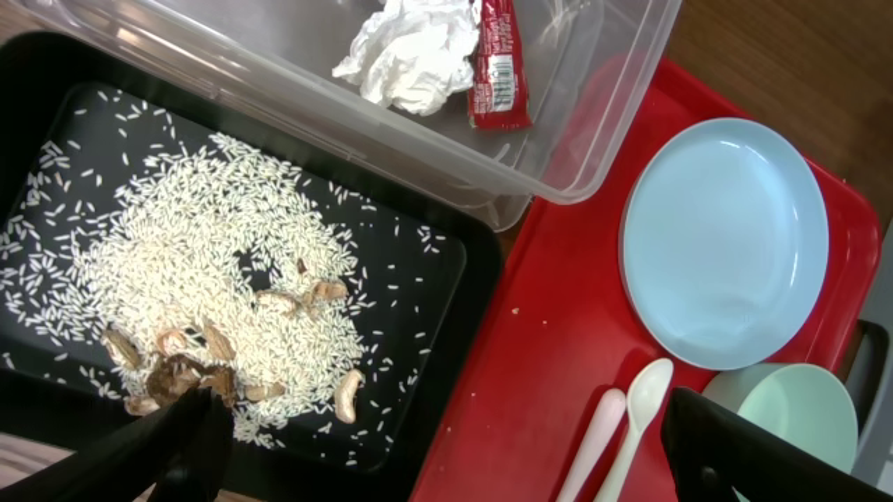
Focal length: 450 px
lateral correction for the white tissue at pixel (408, 64) ... left
planar fingertip move to the red-and-white wrapper at pixel (497, 92) ... 1.2 in to the right and 1.5 in up
the pale blue plate at pixel (723, 255) lateral offset from jaws ... 8.6 in to the right
tool-frame up/down offset to the white tissue at pixel (408, 64) ... 2.2 in up
the white tissue at pixel (408, 64) forward distance from tips along the gripper's pointing direction ... 8.2 in
